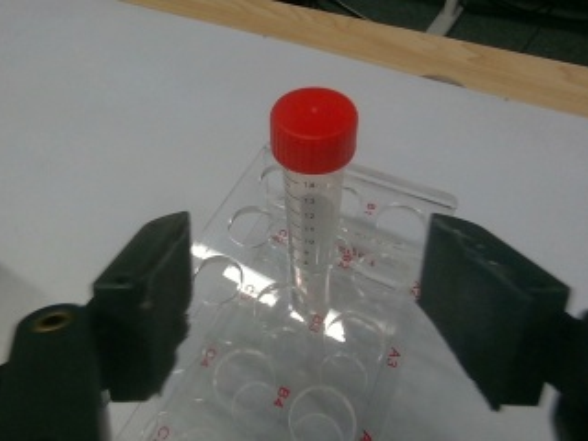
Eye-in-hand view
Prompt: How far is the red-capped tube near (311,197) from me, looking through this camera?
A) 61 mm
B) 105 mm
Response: B

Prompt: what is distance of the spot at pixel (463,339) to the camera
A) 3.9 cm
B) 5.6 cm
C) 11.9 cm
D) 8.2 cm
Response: D

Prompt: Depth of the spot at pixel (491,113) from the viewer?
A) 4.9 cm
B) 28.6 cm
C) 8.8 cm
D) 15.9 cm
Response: B

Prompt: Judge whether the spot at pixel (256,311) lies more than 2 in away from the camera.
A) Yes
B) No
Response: A

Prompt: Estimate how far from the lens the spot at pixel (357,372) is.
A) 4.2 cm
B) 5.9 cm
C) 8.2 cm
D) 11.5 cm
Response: D

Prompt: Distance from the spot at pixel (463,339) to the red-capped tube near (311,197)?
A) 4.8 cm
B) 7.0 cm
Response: A

